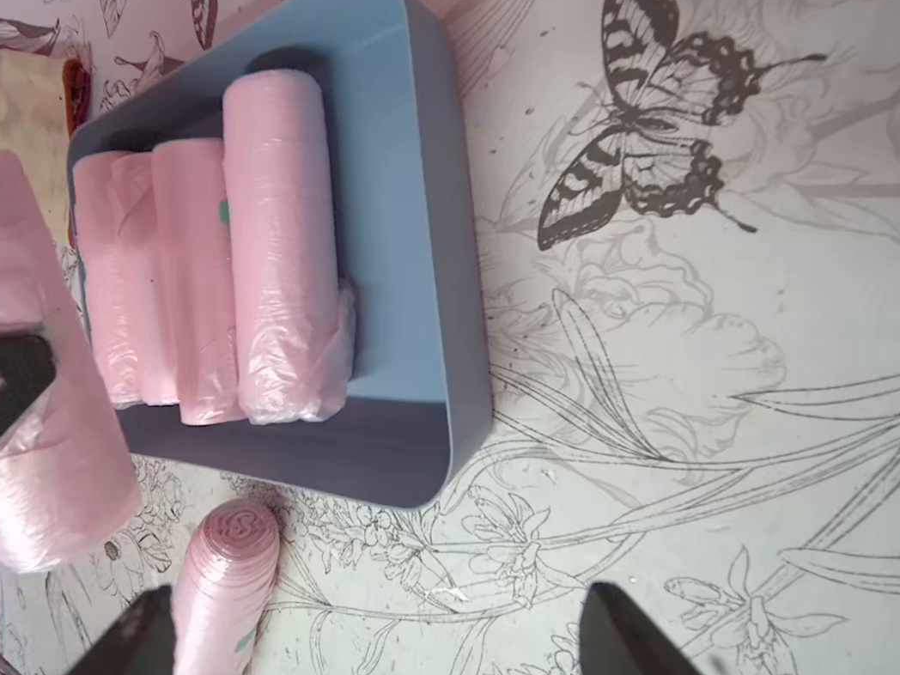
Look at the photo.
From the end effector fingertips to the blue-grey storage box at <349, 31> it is 0.213 metres.
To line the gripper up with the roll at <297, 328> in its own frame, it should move 0.036 metres to the left and 0.032 metres down.
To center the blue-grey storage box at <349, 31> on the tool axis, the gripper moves 0.014 metres to the left and 0.071 metres up.
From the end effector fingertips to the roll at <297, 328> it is 0.156 metres.
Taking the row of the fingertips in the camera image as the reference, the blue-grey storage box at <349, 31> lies above it.
